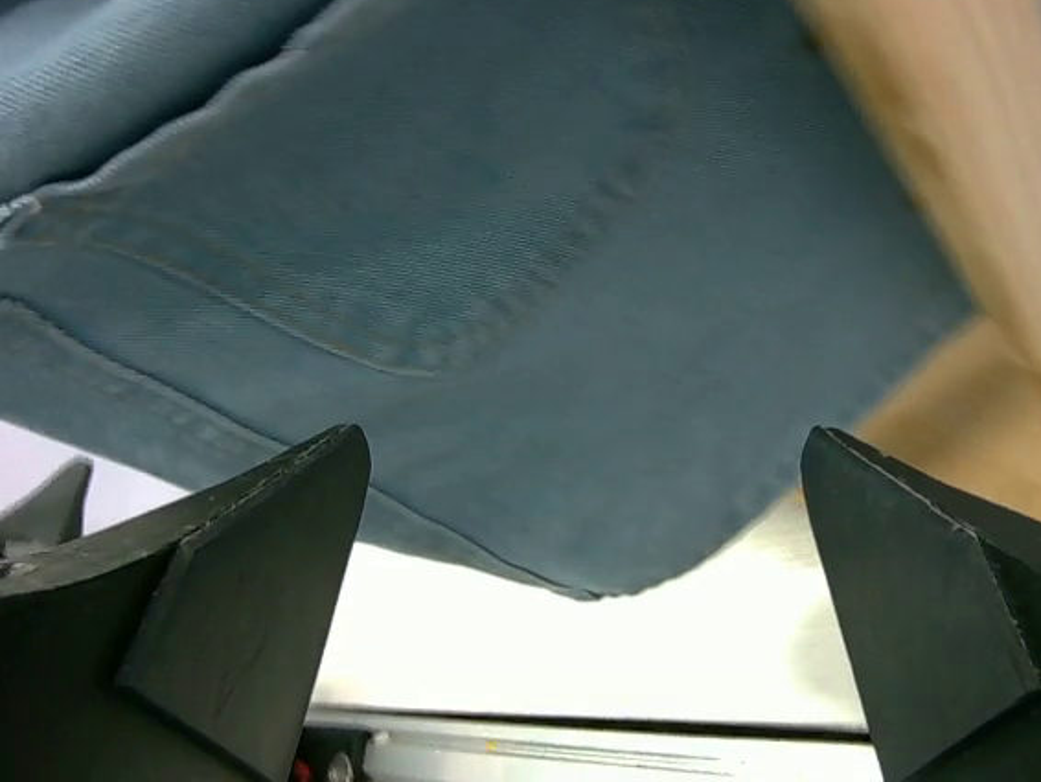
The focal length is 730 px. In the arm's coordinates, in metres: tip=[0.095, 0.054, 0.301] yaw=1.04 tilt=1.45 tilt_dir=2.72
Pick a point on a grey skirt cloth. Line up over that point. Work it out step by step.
Grey skirt cloth: at (508, 184)
Spot straight below the gripper: (977, 622)
Gap right in the picture ≈ -0.008 m
Gap up in the picture ≈ 0.061 m
Picture right, in the arm's axes = (cos(yaw), sin(yaw)) = (cos(1.04), sin(1.04)) = (0.506, 0.862)
Picture up, in the arm's axes = (-sin(yaw), cos(yaw)) = (-0.862, 0.506)
Move = gap right × picture right + gap up × picture up = -0.008 × (0.506, 0.862) + 0.061 × (-0.862, 0.506) = (-0.057, 0.024) m
Target = tip + move = (0.095, 0.054) + (-0.057, 0.024) = (0.038, 0.078) m
Length of the move = √((-0.057)² + 0.024²) = 0.062 m
Lined up to begin with (within 0.02 m)? 0.062 ≥ 0.02, so no
